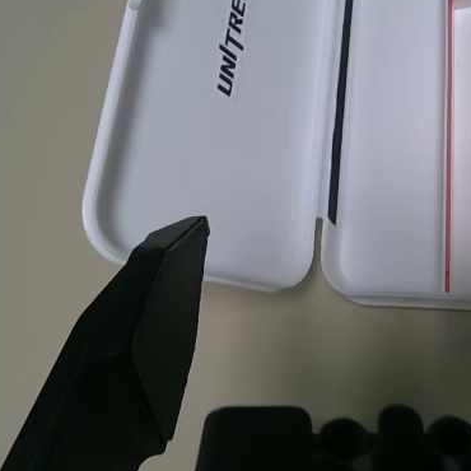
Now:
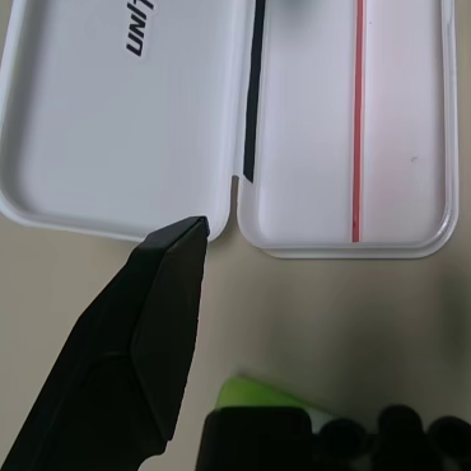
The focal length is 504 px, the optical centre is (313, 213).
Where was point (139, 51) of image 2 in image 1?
[229, 91]
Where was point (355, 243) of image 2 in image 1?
[446, 294]
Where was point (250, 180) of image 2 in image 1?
[333, 222]
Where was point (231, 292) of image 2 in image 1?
[309, 338]
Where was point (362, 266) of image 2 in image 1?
[451, 318]
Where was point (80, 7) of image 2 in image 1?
[177, 48]
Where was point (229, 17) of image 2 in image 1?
[315, 58]
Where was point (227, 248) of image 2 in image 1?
[310, 294]
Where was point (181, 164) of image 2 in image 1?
[265, 205]
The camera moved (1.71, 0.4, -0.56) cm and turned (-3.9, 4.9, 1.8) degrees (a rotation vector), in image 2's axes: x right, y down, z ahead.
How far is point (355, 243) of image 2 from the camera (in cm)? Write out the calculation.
In image 1: (446, 294)
Lens distortion: small
With the camera's turn undone = (446, 294) rotated by (3.9, -4.9, -1.8) degrees = (402, 255)
Shift in x = 402 - 355 = 47 px
Pixels from centre = 402 - 313 = 89 px
Depth = (focal length * move right - pixels from centre * move ahead) / shift = (504 * 1.71 - 89 * (-0.56)) / 47 = (861.84 - (-49.84)) / 47 = 911.68 / 47 = 19.4 cm
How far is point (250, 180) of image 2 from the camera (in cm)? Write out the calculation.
In image 1: (333, 222)
Lens distortion: small
With the camera's turn undone = (333, 222) rotated by (3.9, -4.9, -1.8) degrees = (290, 188)
Shift in x = 290 - 250 = 40 px
Pixels from centre = 290 - 313 = -23 px
Depth = (focal length * move right - pixels from centre * move ahead) / shift = (504 * 1.71 - (-23) * (-0.56)) / 40 = (861.84 - 12.88) / 40 = 848.96 / 40 = 21.2 cm
